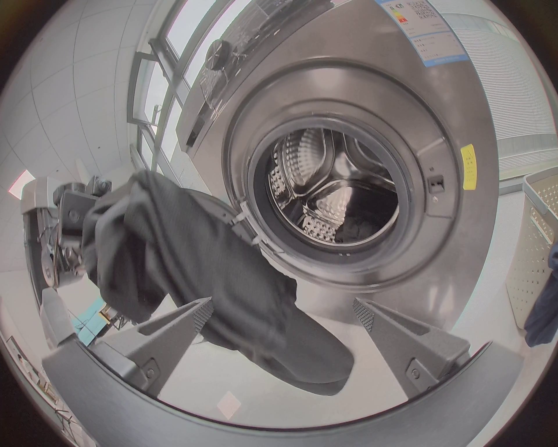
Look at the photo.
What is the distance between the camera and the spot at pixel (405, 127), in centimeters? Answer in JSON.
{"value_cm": 12.4}
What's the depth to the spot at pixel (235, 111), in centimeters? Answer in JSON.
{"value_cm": 22.3}
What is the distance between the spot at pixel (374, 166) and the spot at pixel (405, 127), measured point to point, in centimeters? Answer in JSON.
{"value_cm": 31.5}
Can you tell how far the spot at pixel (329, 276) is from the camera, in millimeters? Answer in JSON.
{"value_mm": 353}
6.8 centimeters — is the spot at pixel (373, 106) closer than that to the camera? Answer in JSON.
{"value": false}
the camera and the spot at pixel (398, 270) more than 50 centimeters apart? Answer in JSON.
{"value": false}
